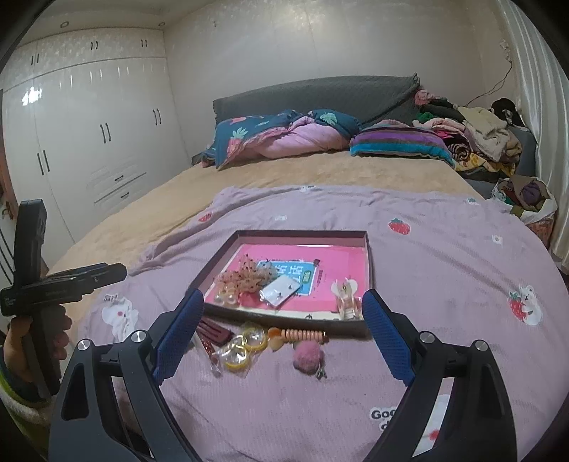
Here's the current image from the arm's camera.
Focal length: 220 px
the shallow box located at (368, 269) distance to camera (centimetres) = 34.7
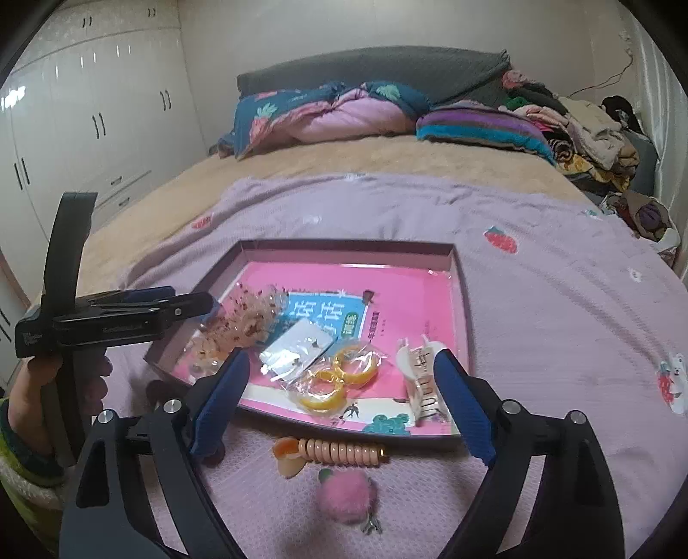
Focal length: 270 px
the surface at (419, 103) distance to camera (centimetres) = 98.3
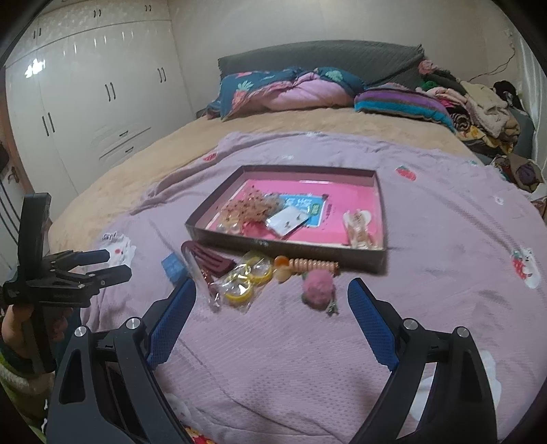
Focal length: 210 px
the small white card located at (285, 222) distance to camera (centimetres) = 33.2
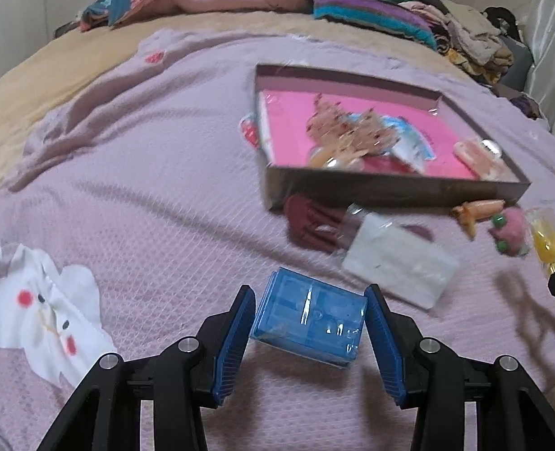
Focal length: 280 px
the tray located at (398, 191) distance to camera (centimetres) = 19.9
